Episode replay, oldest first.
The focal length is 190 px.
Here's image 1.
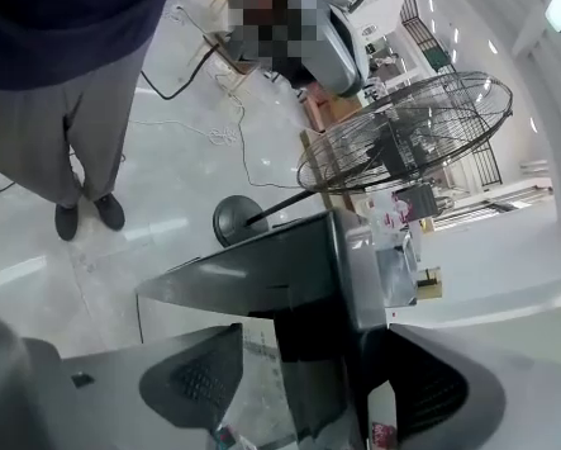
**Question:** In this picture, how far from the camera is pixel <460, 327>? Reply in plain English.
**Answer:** Roughly 37.3 in from the viewpoint.

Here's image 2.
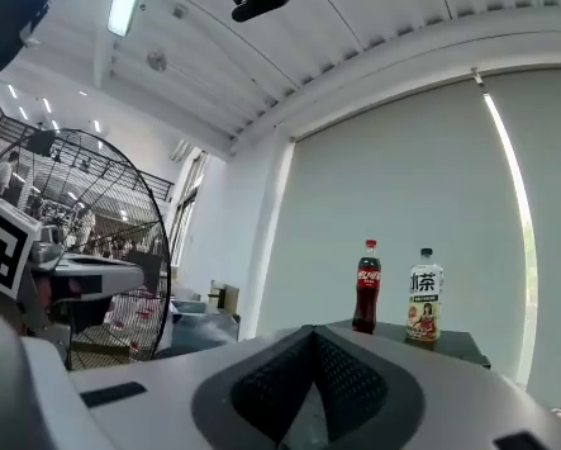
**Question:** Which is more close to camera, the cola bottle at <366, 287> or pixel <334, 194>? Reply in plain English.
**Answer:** It's the cola bottle at <366, 287>.

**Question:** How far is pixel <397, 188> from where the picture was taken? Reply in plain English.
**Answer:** Somewhere near 41.2 in.

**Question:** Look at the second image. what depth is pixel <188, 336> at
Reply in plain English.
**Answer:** Around 47.4 in.

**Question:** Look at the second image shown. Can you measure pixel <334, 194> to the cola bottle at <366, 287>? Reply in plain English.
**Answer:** 41.9 in or so.

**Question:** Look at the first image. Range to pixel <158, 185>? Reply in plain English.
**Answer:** Its depth is about 39.9 in.

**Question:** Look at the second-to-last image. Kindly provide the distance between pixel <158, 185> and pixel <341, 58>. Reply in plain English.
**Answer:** roughly 45.5 in

